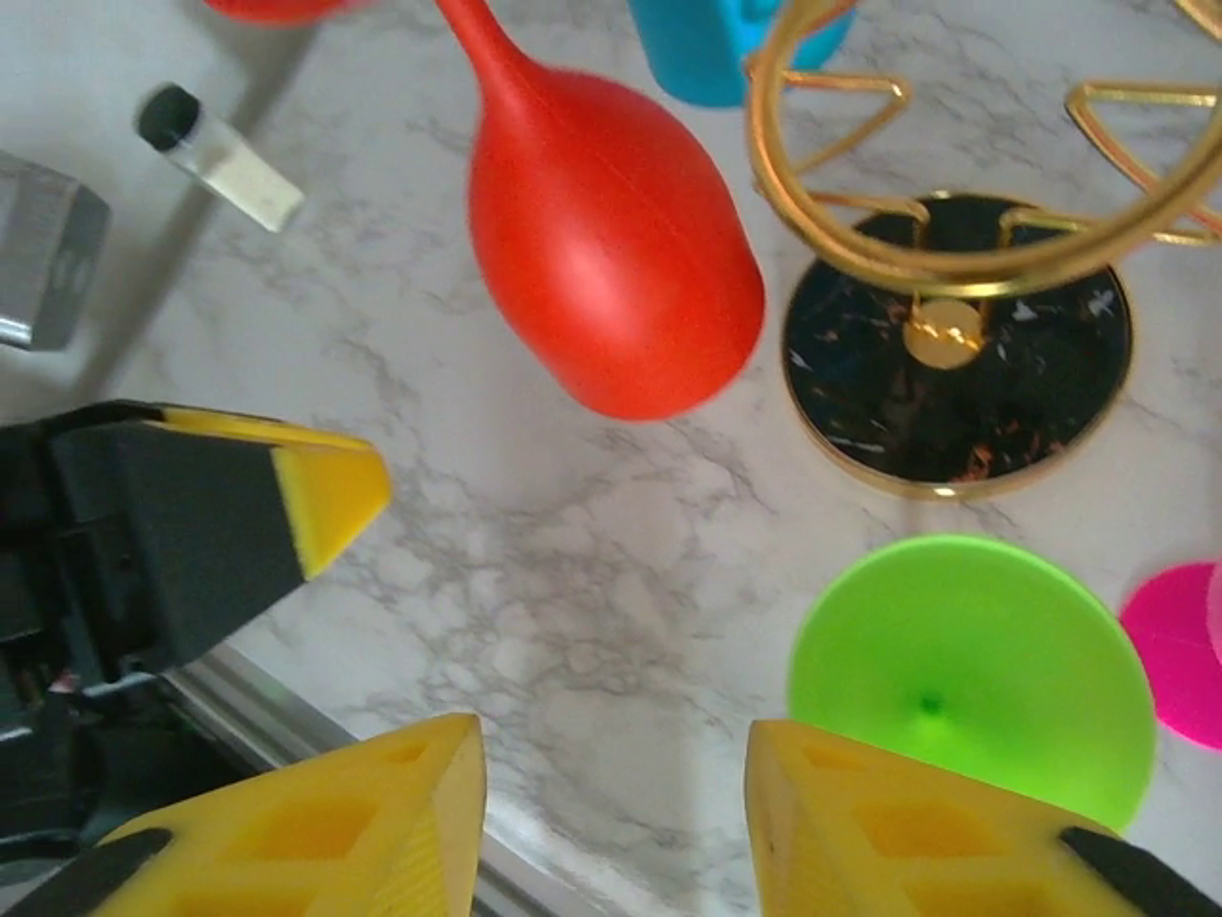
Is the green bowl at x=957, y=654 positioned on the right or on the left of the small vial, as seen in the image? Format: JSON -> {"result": "right"}
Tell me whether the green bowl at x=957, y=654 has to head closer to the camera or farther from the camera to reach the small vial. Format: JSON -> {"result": "farther"}
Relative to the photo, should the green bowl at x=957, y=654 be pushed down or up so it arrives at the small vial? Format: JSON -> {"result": "up"}
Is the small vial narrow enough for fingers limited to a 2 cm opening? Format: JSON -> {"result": false}
